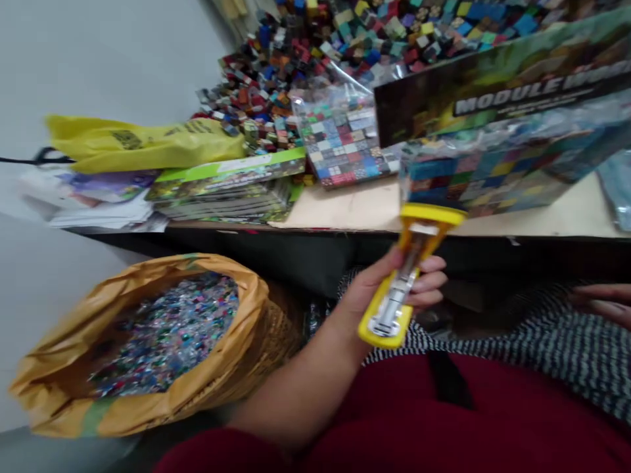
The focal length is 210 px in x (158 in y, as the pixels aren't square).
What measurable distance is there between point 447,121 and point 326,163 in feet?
0.74

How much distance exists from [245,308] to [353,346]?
0.926 feet

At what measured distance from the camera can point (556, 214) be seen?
24.1cm

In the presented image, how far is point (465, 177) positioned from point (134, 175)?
637mm

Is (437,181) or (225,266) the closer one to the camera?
(437,181)

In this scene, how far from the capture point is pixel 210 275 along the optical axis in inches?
26.57

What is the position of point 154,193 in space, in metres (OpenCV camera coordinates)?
(-0.315, -0.112, 0.456)

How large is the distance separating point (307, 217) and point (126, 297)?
1.615 feet

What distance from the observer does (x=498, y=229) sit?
10.19 inches

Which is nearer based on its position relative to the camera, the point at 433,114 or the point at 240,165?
the point at 433,114

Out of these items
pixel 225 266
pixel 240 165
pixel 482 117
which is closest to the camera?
pixel 482 117

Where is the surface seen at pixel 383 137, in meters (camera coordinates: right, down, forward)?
(0.057, -0.110, 0.171)

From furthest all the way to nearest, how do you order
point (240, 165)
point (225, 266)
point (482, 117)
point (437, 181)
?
point (225, 266)
point (240, 165)
point (437, 181)
point (482, 117)

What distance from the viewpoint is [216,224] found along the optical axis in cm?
44.7

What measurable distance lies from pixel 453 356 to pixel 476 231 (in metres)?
0.21

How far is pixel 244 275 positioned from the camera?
0.49 meters

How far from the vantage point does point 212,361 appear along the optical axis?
15.15 inches

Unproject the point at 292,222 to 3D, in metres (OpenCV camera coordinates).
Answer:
(-0.039, -0.033, 0.376)

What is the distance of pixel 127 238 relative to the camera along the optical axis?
87.0 centimetres

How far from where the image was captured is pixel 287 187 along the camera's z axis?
42.9 centimetres

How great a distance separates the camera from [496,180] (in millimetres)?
207

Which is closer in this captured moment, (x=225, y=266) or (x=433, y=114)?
(x=433, y=114)

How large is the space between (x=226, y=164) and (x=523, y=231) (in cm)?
53.0
